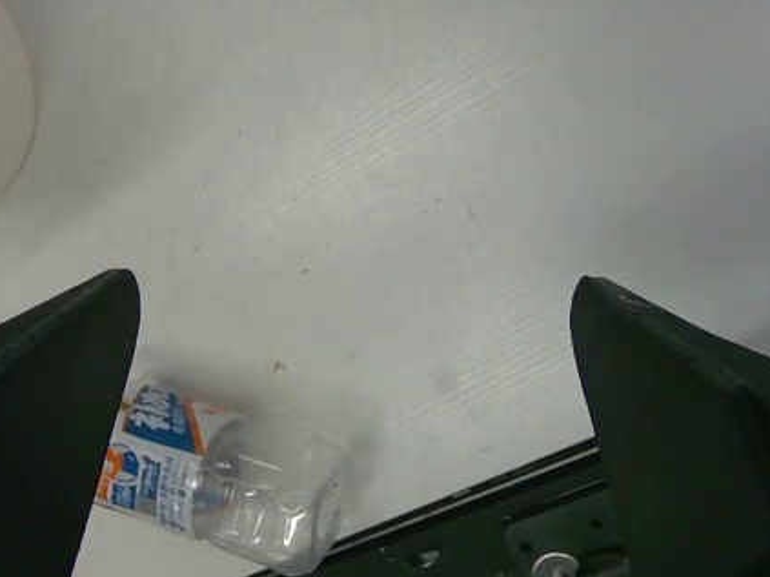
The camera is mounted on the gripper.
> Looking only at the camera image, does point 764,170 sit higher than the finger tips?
Yes.
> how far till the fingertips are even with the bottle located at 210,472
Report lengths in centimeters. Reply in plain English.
Looking down the gripper's axis, the fingertips are behind the bottle located at 210,472 by 5.1 cm.
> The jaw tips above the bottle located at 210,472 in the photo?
Yes.
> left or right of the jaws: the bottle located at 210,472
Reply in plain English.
To line up with the bottle located at 210,472, the gripper must shift left.
